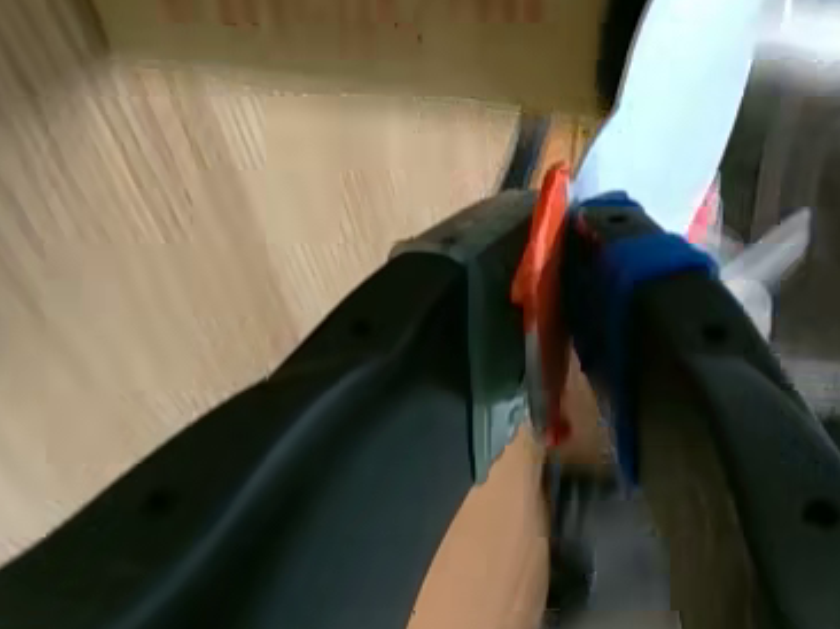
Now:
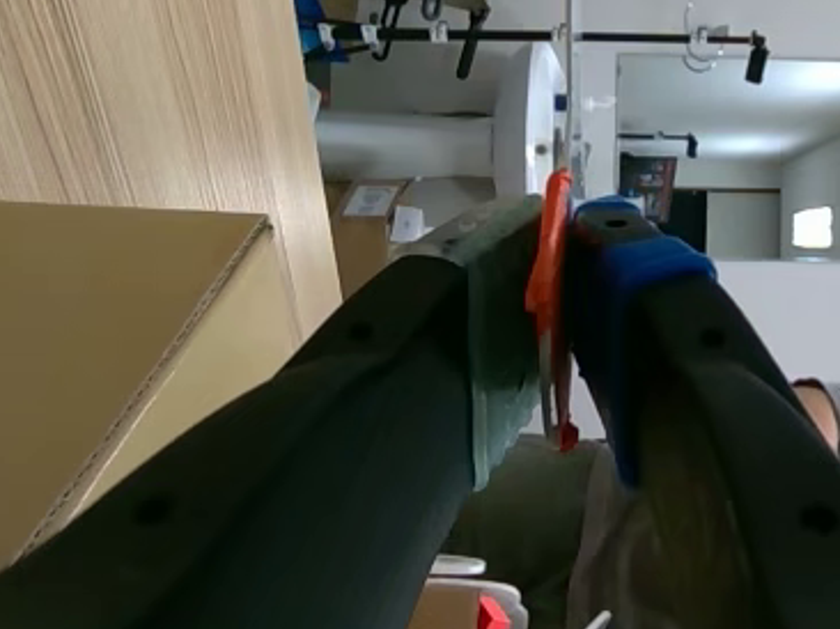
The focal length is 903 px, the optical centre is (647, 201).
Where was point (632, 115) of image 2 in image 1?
out of view
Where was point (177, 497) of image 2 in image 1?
on the gripper
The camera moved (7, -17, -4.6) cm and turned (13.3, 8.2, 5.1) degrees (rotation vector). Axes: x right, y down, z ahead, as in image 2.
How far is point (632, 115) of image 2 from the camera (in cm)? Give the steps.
In image 1: out of view, so can't triangulate
Depth by eye ≈ 269.4 cm
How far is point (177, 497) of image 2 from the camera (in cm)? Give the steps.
In image 1: it moves with the camera, so can't triangulate
Depth by eye ≈ 6.1 cm
